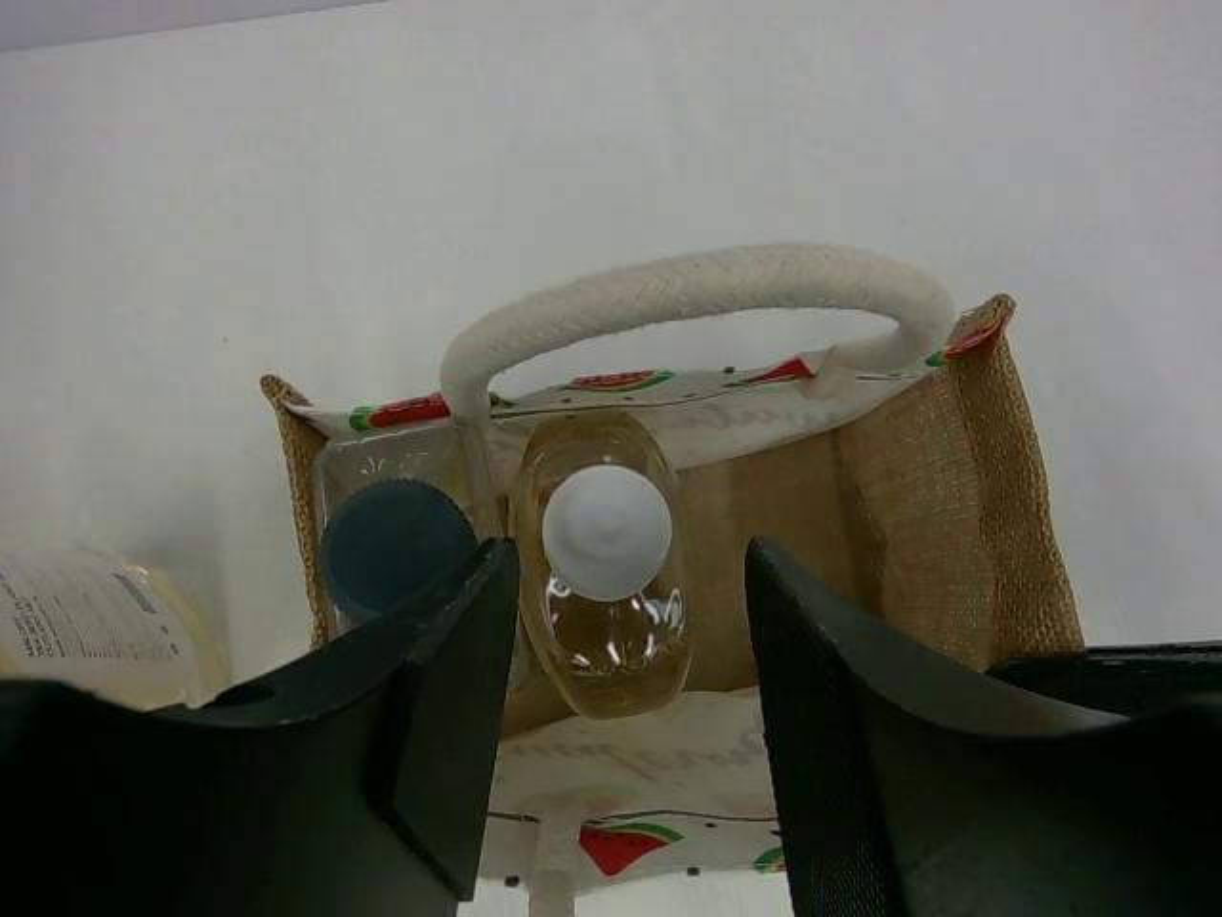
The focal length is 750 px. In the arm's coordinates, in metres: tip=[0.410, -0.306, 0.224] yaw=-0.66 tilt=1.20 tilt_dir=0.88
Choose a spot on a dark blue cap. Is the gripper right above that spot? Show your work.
Dark blue cap: pixel (396, 535)
Where the gripper would land: (619, 577)
Error right in the picture ≈ -0.051 m
Error up in the picture ≈ 0.009 m
Picture right, in the arm's axes = (cos(yaw), sin(yaw)) = (cos(-0.66), sin(-0.66)) = (0.790, -0.613)
Picture up, in the arm's axes = (-sin(yaw), cos(yaw)) = (0.613, 0.790)
Move = error right × picture right + error up × picture up = -0.051 × (0.790, -0.613) + 0.009 × (0.613, 0.790) = (-0.035, 0.038) m
New position = tip + move = (0.410, -0.306) + (-0.035, 0.038) = (0.375, -0.268) m
Length of the move = √((-0.035)² + 0.038²) = 0.052 m
Lined up (within 0.02 m)? 0.052 ≥ 0.02, so no
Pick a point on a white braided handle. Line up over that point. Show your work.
White braided handle: pixel (722, 281)
Where the gripper would land: (619, 577)
Error right in the picture ≈ 0.011 m
Error up in the picture ≈ 0.029 m
Picture right, in the arm's axes = (cos(yaw), sin(yaw)) = (cos(-0.66), sin(-0.66)) = (0.790, -0.613)
Picture up, in the arm's axes = (-sin(yaw), cos(yaw)) = (0.613, 0.790)
Move = error right × picture right + error up × picture up = 0.011 × (0.790, -0.613) + 0.029 × (0.613, 0.790) = (0.026, 0.016) m
New position = tip + move = (0.410, -0.306) + (0.026, 0.016) = (0.436, -0.290) m
Length of the move = √(0.026² + 0.016²) = 0.031 m
Lined up to begin with (within 0.02 m)? 0.031 ≥ 0.02, so no
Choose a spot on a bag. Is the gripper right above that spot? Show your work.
Bag: pixel (881, 457)
Where the gripper would land: (619, 577)
Error right in the picture ≈ 0.113 m
Error up in the picture ≈ 0.068 m
Picture right, in the arm's axes = (cos(yaw), sin(yaw)) = (cos(-0.66), sin(-0.66)) = (0.790, -0.613)
Picture up, in the arm's axes = (-sin(yaw), cos(yaw)) = (0.613, 0.790)
Move = error right × picture right + error up × picture up = 0.113 × (0.790, -0.613) + 0.068 × (0.613, 0.790) = (0.131, -0.016) m
New position = tip + move = (0.410, -0.306) + (0.131, -0.016) = (0.541, -0.322) m
Length of the move = √(0.131² + (-0.016)²) = 0.132 m
Lined up (within 0.02 m)? 0.132 ≥ 0.02, so no
